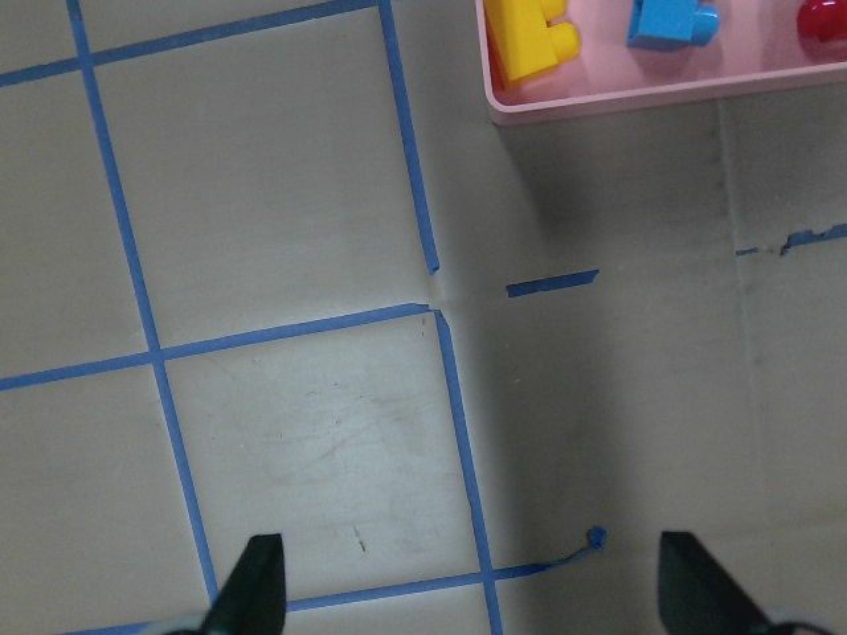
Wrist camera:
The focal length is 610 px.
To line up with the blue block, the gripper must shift right.
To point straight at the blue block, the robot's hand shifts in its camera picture up.
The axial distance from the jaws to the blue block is 11.7 in.
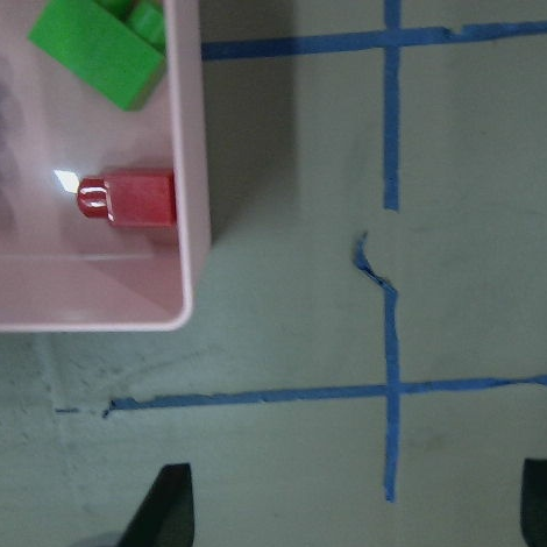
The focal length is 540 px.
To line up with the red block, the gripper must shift left.
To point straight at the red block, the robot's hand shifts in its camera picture up.
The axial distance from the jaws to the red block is 6.6 in.
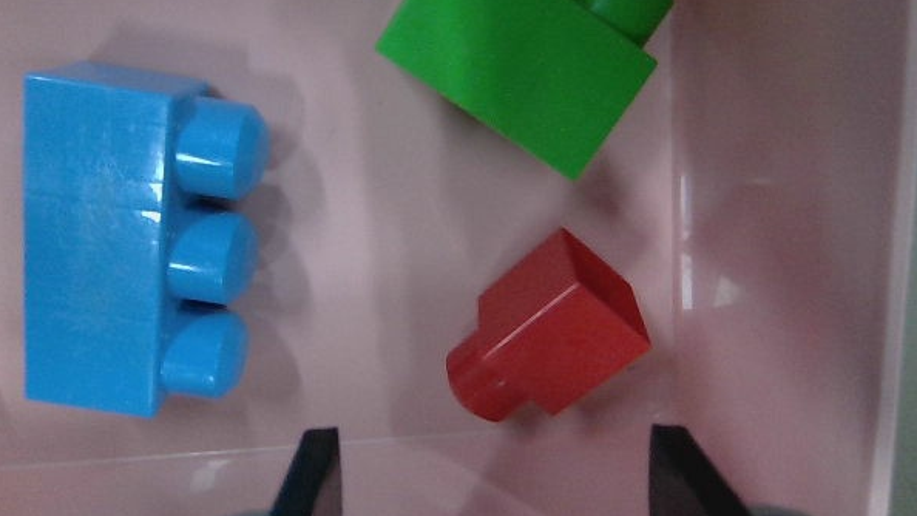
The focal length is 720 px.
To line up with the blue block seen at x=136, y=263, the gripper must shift left.
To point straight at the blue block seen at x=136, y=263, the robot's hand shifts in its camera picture up.
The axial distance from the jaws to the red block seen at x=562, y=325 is 1.6 in.
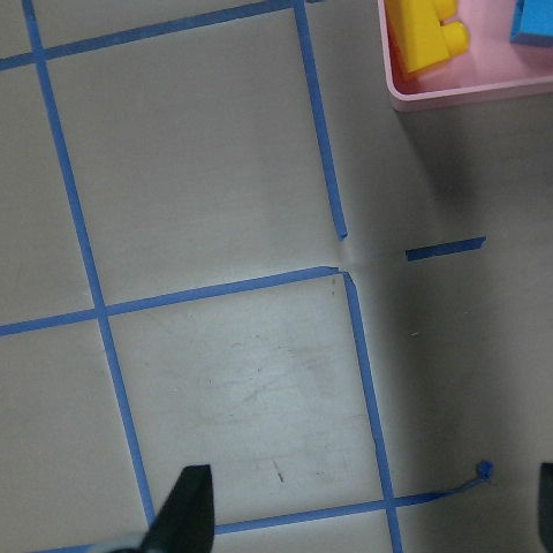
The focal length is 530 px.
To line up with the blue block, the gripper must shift right.
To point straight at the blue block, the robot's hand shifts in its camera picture up.
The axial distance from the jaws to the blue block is 11.7 in.
